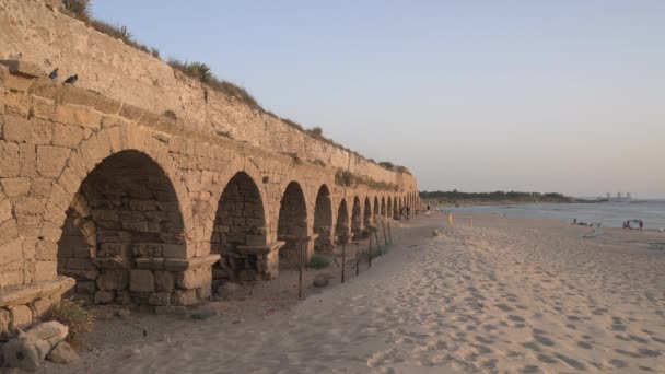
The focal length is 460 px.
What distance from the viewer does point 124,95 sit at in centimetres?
576

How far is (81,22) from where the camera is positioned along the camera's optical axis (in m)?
5.22

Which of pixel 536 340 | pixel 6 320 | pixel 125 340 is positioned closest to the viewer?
pixel 6 320

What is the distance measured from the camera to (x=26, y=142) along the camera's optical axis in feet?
13.3

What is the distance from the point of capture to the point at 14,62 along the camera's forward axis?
381 centimetres

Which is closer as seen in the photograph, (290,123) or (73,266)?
(73,266)

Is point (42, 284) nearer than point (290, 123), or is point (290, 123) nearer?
point (42, 284)

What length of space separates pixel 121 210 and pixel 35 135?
2640 mm

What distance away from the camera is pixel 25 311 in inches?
161

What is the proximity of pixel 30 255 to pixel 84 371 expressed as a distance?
4.23 ft

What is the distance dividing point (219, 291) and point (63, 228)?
3.07 metres

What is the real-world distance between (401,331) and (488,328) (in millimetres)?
981

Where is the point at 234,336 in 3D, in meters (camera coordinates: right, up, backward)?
(-1.23, -1.88, -5.80)

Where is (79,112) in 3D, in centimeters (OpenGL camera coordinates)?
(-253, 75, -460)

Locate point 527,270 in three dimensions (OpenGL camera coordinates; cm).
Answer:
(415, -178, -978)

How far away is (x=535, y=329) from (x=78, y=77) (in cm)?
578

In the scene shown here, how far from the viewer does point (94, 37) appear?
212 inches

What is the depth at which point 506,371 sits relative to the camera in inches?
152

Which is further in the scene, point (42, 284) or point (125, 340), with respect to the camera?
point (125, 340)

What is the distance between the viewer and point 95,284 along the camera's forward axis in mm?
6633

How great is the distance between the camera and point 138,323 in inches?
249

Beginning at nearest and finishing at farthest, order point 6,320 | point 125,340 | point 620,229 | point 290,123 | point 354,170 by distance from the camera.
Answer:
point 6,320, point 125,340, point 290,123, point 354,170, point 620,229

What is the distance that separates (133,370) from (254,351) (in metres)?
1.22
